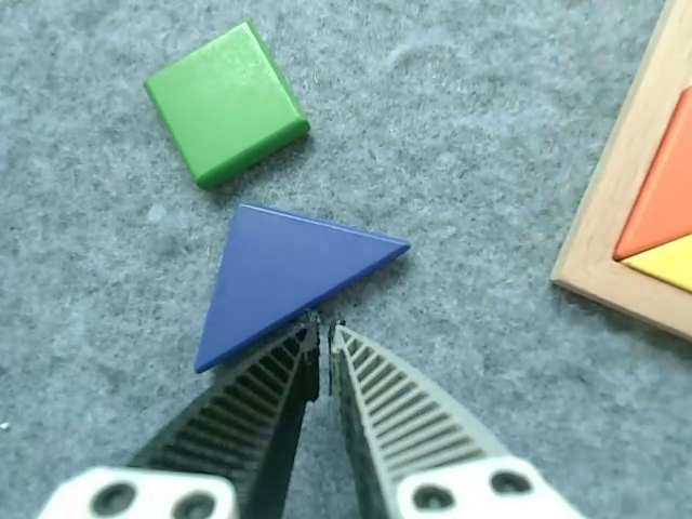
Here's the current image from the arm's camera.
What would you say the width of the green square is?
35 mm.

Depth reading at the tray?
122 mm.

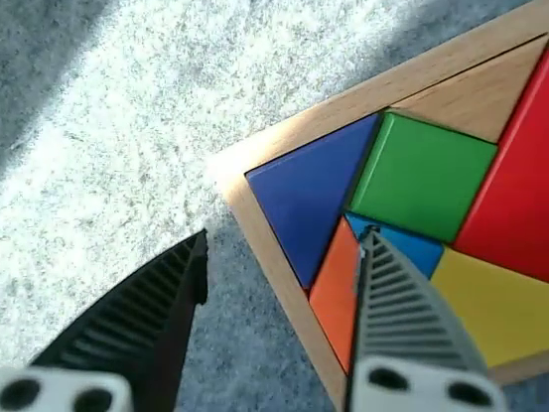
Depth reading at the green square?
145 mm.

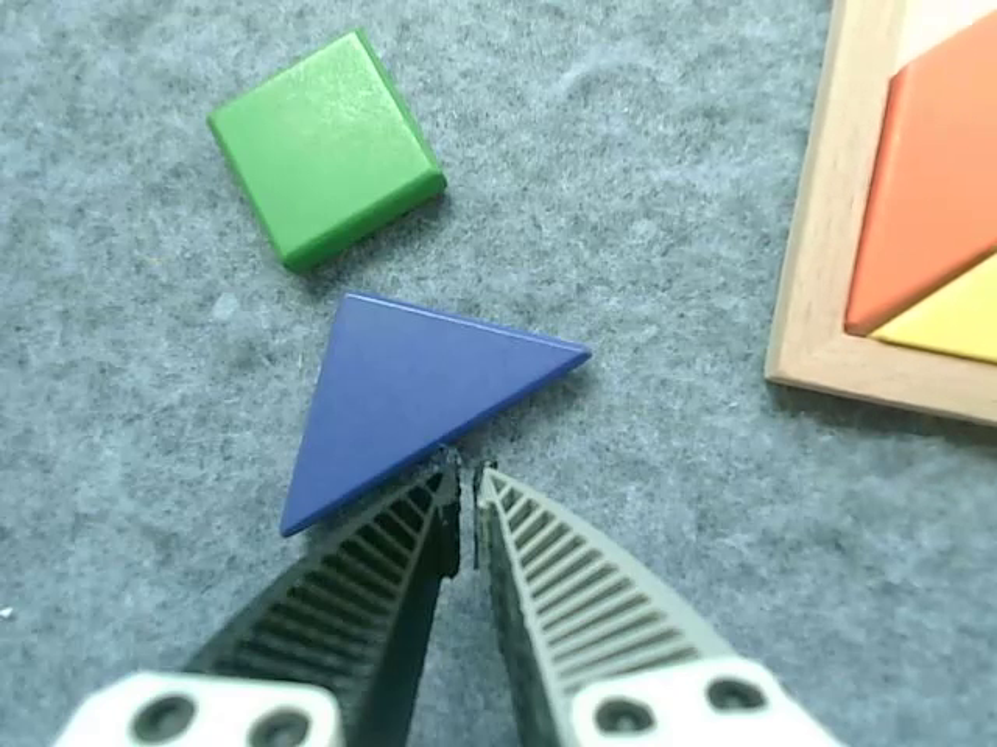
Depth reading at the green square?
134 mm.

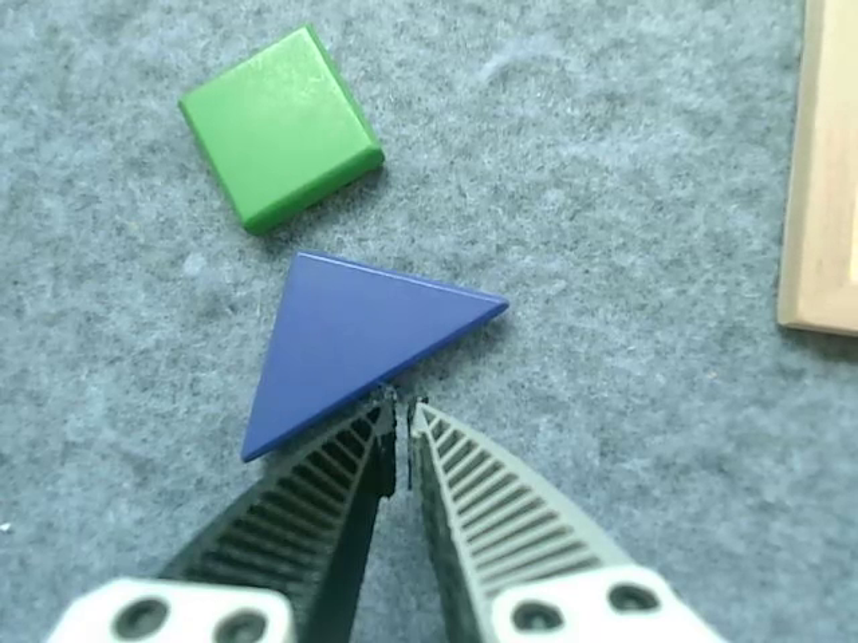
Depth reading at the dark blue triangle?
127 mm.

